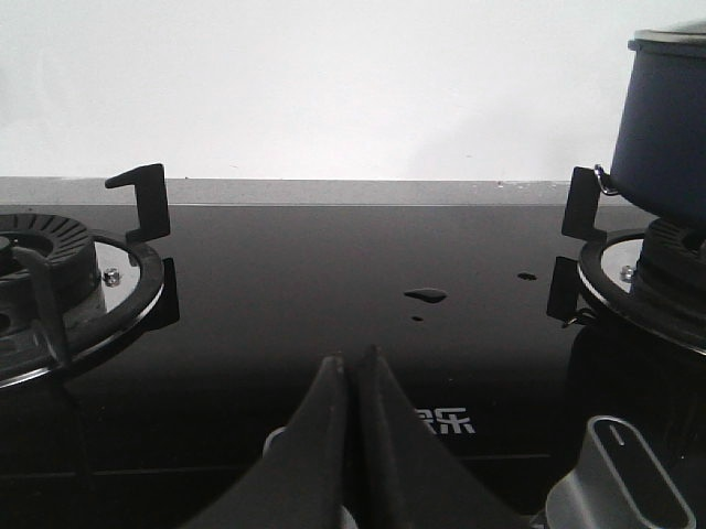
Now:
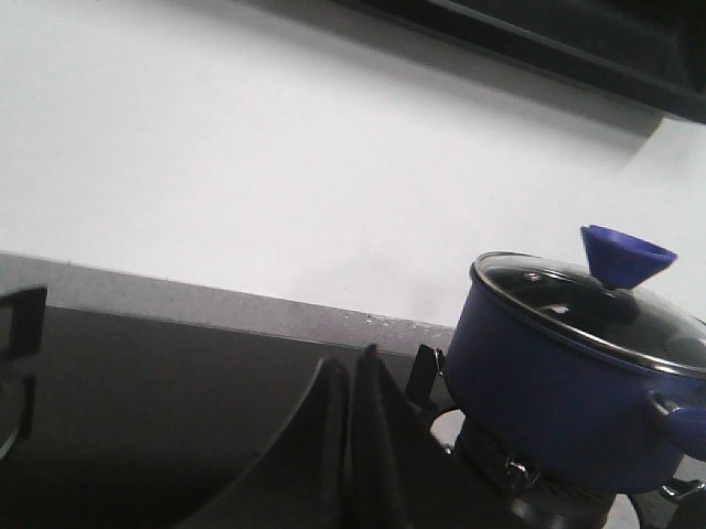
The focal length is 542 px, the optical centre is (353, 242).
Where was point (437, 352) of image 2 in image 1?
[597, 170]
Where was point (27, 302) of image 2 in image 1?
[146, 180]
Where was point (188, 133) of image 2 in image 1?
[270, 12]
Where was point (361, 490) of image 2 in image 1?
on the gripper
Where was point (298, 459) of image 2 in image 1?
on the gripper
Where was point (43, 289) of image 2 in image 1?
[159, 165]
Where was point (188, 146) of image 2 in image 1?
[273, 26]
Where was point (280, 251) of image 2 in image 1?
[389, 127]
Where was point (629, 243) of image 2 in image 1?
out of view
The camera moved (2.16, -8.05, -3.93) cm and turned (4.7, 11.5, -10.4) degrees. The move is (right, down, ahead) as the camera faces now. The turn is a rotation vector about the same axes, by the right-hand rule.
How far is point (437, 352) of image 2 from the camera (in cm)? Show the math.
In image 1: (597, 170)
Lens distortion: small
Without the rotation = (597, 170) rotated by (-4.7, -11.5, 10.4) degrees = (480, 251)
Disparity in y = 251 - 352 = -101 px
Pixels from centre = 251 - 242 = 9 px
Depth = (focal length * move down - pixels from centre * move ahead) / disparity = (542 * (-8.05) - 9 * (-3.93)) / (-101) = (-4363.1 - (-35.37)) / (-101) = -4327.73 / (-101) = 42.8 cm
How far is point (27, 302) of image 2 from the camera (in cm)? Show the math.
In image 1: (146, 180)
Lens distortion: small
Without the rotation = (146, 180) rotated by (-4.7, -11.5, 10.4) degrees = (25, 170)
Disparity in y = 170 - 302 = -132 px
Pixels from centre = 170 - 242 = -72 px
Depth = (focal length * move down - pixels from centre * move ahead) / disparity = (542 * (-8.05) - (-72) * (-3.93)) / (-132) = (-4363.1 - 282.96) / (-132) = -4646.06 / (-132) = 35.2 cm
